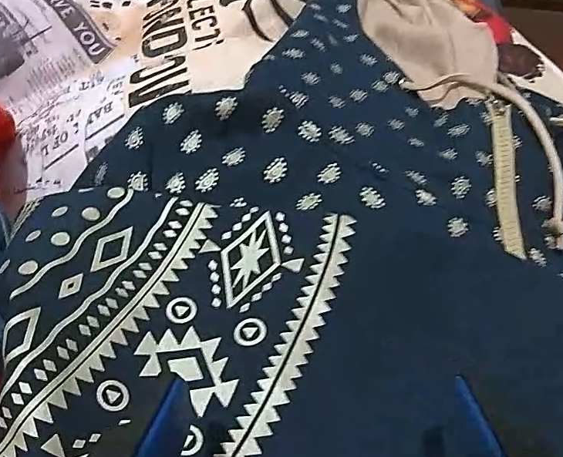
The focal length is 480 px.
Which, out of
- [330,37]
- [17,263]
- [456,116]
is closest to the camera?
[17,263]

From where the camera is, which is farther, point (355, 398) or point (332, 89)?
point (332, 89)

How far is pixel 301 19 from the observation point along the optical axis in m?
0.313

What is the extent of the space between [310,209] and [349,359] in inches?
2.89

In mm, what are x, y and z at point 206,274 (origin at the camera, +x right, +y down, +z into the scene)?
(-30, 18, 189)

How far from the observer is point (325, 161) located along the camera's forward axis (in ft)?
0.752

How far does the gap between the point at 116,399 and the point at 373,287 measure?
0.111 metres

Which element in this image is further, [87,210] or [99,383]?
[87,210]

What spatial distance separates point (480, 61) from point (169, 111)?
0.209 metres

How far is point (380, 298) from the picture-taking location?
19.0cm

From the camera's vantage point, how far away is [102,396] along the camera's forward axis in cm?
14.9

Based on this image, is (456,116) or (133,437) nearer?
(133,437)

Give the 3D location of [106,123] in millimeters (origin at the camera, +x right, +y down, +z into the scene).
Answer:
(-112, -67, 283)

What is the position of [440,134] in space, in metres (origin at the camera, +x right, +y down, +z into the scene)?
(0.091, -0.056, 0.261)

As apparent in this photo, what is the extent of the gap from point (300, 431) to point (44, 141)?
26.0 centimetres

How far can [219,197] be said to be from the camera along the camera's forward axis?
21.8 cm

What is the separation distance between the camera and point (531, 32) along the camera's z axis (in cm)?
147.8

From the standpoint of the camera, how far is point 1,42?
37.3cm

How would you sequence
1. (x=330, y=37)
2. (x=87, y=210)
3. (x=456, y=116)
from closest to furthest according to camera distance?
(x=87, y=210) → (x=456, y=116) → (x=330, y=37)

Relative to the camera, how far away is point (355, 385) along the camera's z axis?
0.166 metres

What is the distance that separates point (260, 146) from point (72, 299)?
0.117m

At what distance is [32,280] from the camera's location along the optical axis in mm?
165

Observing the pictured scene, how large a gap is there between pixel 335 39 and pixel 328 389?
9.42 inches
